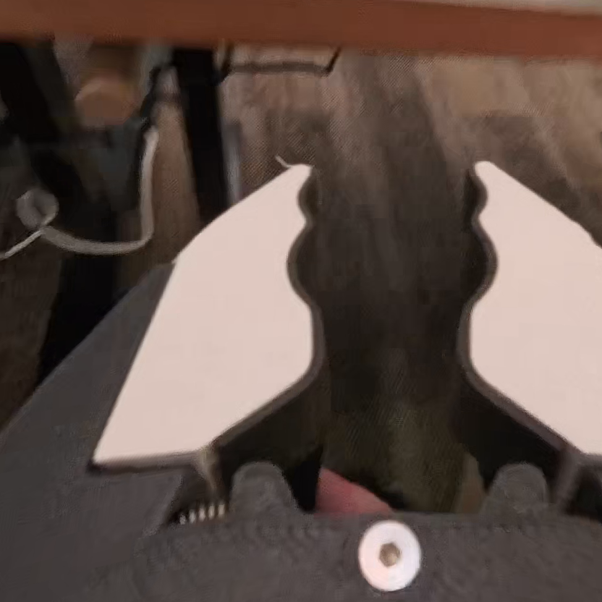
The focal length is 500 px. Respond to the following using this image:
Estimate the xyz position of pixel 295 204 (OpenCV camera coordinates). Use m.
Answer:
(0.000, -0.022, 0.109)

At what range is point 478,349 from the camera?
0.243ft

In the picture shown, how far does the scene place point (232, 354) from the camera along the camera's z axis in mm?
80

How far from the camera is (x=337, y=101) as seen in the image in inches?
45.48

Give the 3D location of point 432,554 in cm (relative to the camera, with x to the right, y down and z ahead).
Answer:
(1.4, 2.4, 5.3)

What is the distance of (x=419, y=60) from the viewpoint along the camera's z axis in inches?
49.39

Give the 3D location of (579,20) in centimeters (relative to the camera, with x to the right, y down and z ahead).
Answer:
(13.9, -14.0, 20.8)

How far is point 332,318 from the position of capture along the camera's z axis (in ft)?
2.927

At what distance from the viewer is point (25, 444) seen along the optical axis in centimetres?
7.5

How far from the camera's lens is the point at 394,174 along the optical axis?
105.2 cm

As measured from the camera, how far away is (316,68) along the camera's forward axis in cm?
106.2

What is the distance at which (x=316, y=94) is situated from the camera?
116.0 centimetres
